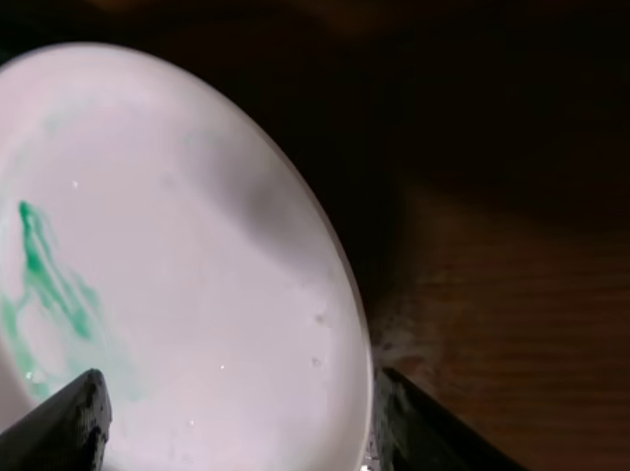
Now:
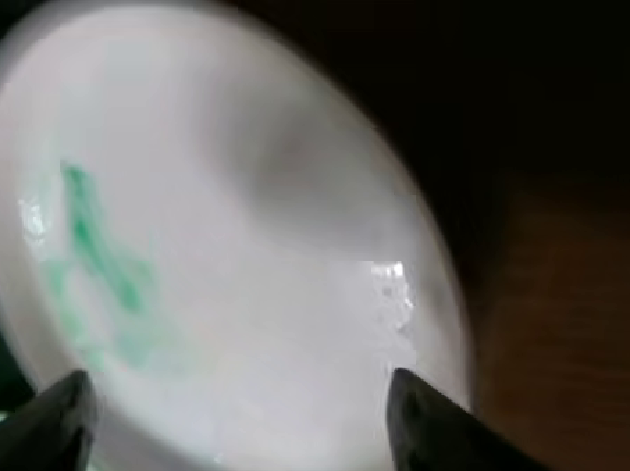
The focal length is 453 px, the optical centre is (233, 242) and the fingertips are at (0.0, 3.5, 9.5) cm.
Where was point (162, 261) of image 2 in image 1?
[110, 285]
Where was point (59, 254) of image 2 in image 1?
[13, 291]
